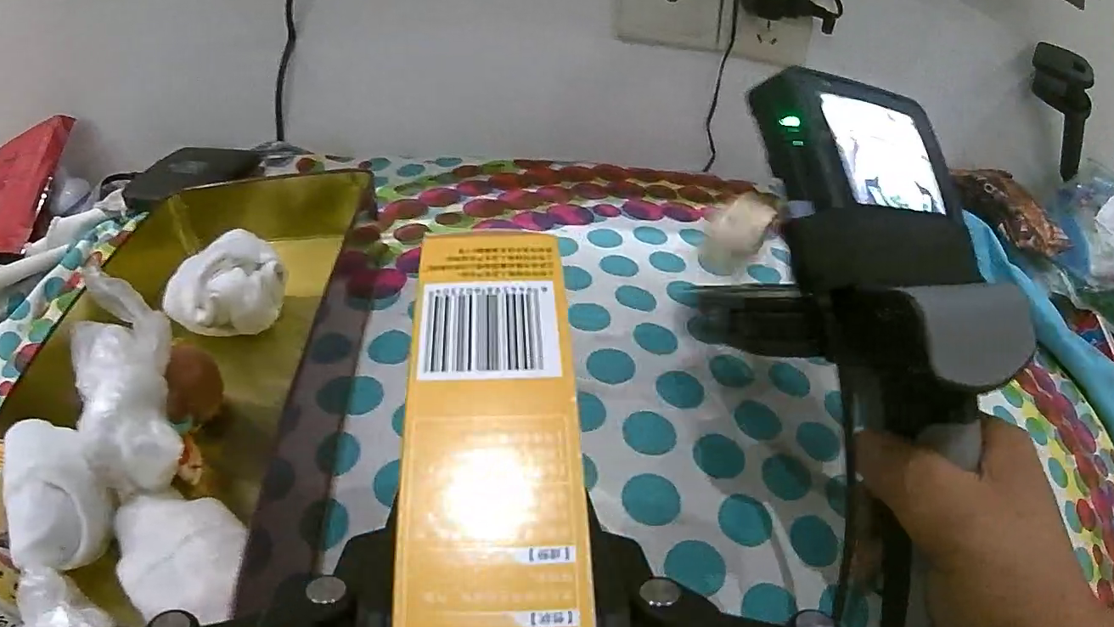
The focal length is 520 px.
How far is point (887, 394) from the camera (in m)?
0.11
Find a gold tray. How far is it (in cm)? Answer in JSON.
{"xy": [309, 215], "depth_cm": 32.0}
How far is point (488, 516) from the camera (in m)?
0.08
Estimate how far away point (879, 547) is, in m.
0.14
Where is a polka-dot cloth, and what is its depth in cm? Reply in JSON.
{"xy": [710, 453], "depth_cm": 21.2}
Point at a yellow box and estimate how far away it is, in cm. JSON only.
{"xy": [492, 595], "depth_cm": 7.1}
